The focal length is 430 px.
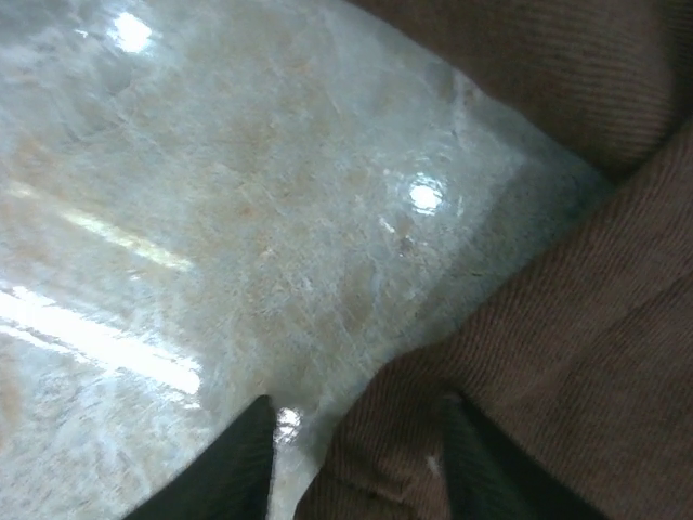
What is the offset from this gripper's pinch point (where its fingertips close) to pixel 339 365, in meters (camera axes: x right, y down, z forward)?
(-0.005, -0.011, 0.004)

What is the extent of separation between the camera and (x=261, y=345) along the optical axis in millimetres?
96

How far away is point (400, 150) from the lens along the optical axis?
0.290 feet

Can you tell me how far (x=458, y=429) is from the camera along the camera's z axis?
8.3cm

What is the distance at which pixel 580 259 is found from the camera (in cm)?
8.5

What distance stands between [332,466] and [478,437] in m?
0.037

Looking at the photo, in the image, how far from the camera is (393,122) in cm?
8.7

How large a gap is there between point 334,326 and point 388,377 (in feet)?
0.055

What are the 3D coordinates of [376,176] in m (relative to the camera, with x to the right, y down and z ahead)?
(0.005, -0.018, 0.089)

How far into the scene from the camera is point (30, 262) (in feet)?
0.283

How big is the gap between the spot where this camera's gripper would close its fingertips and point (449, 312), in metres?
0.031

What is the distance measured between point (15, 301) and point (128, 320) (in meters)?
0.023

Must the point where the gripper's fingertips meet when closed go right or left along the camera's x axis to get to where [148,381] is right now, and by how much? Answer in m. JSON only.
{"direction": "left", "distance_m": 0.047}

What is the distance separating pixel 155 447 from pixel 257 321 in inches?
1.57

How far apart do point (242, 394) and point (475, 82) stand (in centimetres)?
8.5

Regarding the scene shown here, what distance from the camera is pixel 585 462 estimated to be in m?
0.101

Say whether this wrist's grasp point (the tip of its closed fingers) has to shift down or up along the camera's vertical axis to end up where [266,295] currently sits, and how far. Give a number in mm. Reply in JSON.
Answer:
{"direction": "up", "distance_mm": 27}

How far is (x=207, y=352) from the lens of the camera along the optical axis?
0.095 meters

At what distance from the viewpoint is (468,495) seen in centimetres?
7.9

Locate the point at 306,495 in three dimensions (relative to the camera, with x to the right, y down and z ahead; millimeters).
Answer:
(-10, 53, 96)

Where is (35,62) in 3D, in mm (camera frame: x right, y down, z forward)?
(-58, -37, 78)
